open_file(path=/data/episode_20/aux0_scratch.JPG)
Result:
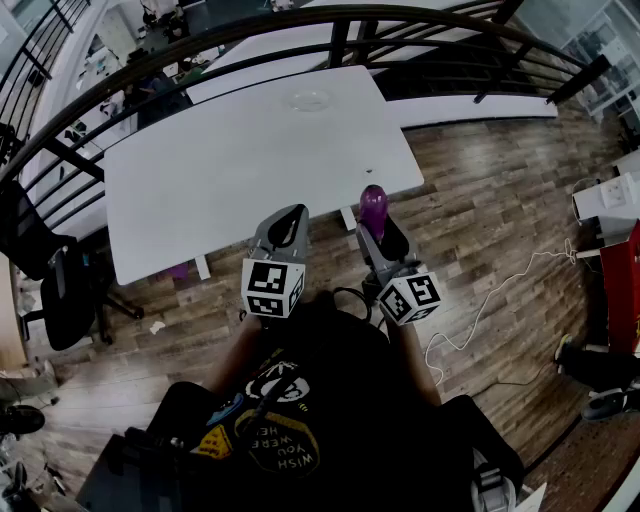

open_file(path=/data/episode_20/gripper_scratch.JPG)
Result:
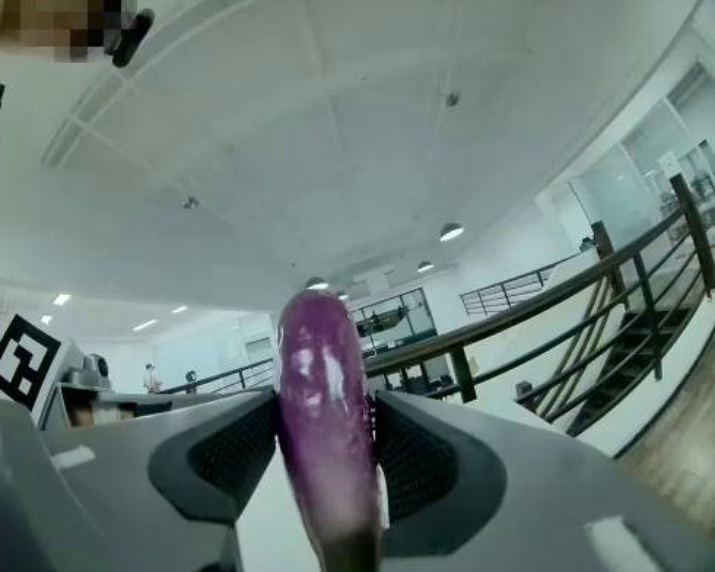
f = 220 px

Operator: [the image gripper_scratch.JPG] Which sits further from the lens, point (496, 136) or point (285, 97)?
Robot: point (496, 136)
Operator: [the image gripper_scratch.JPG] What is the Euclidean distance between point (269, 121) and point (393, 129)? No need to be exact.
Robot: 6 ft
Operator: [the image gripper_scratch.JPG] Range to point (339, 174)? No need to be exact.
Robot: 12 ft
